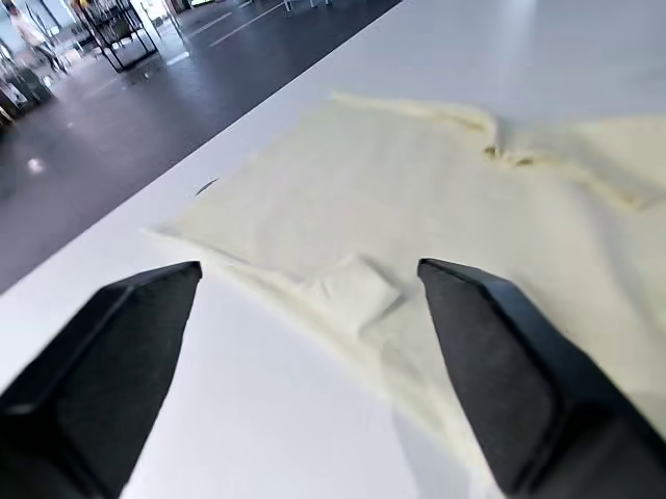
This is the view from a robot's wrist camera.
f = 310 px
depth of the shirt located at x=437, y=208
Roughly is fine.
about 11 inches
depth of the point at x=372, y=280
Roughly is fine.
about 10 inches
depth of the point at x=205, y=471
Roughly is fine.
about 7 inches
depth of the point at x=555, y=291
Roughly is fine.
about 7 inches
